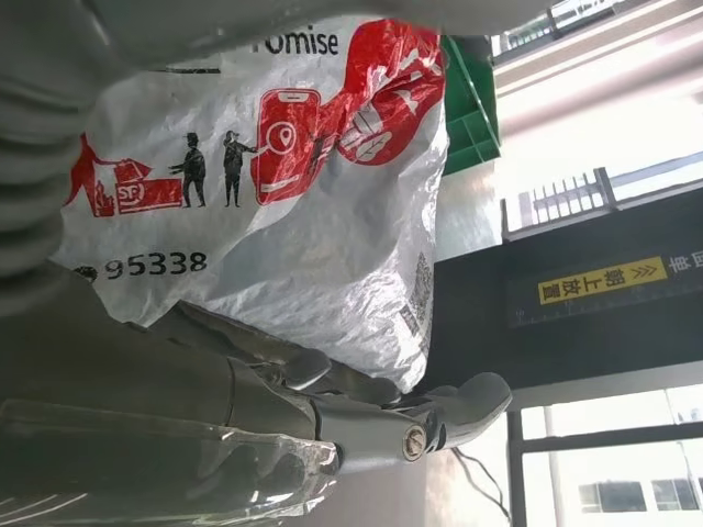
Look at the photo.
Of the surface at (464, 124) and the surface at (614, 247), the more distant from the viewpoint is the surface at (464, 124).
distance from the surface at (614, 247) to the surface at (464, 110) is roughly 313 mm
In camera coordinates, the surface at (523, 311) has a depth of 344 mm.
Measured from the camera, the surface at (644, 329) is 287 mm away.
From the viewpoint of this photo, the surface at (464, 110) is 582 mm away.
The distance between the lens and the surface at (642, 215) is 332 mm.
